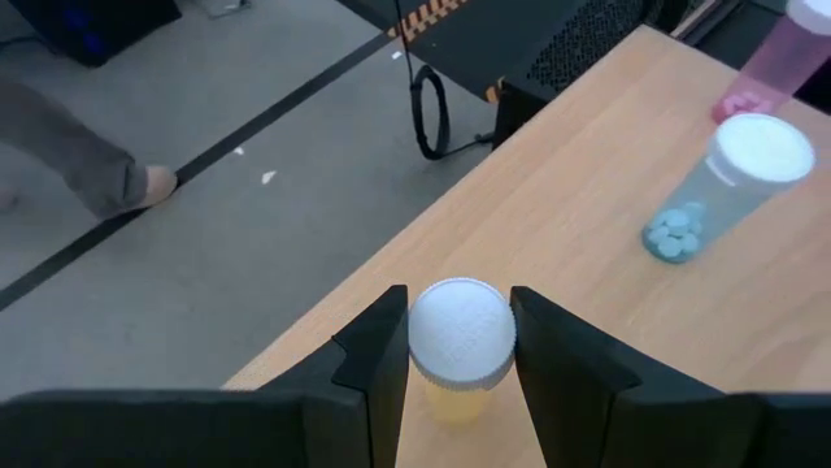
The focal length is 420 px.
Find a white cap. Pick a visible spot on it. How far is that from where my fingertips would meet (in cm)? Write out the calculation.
Where the fingertips would meet: at (457, 311), depth ≈ 11.0 cm
White cap: at (461, 341), depth ≈ 9.6 cm
Forward = object depth − fingertip depth = 9.6 − 11.0 = -1.4 cm
Right of the fingertips ≈ 0.0 cm
Down from the fingertips ≈ 0.4 cm
Straight-line distance = √(forward² + right² + down²) = √((-1.4)² + 0.0² + 0.4²) = 1.5 cm
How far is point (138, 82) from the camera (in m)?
1.698
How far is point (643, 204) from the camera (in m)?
0.182
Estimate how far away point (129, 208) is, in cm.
138.1
